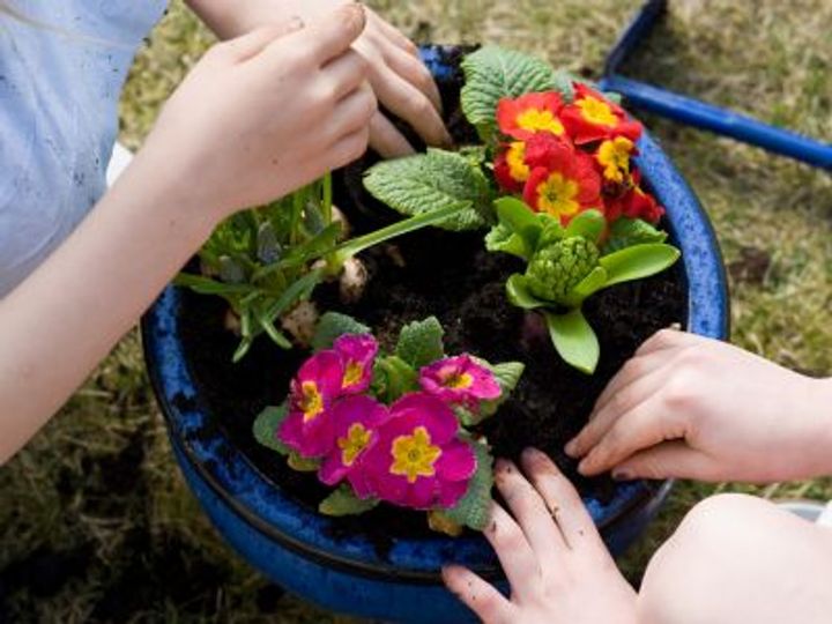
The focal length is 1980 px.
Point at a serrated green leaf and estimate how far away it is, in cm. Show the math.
Position in the image: (433, 187)
Opposite edges: (366, 173), (490, 199)
Span in pixels = √((490 − 366)² + (199 − 173)²) = 127 px
Physical span ≈ 6.4 cm
Depth = focal length × physical span / span in pixels = 1980 × 6.4 / 127 = 99.8 cm
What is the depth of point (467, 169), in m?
1.02
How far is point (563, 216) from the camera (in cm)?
99.0
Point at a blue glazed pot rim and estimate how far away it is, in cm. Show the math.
Position in the image: (410, 551)
Opposite edges: (216, 491), (725, 283)
Span in pixels = √((725 − 216)² + (491 − 283)²) = 550 px
Physical span ≈ 27.3 cm
Depth = focal length × physical span / span in pixels = 1980 × 27.3 / 550 = 98.3 cm
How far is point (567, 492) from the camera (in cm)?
97.2
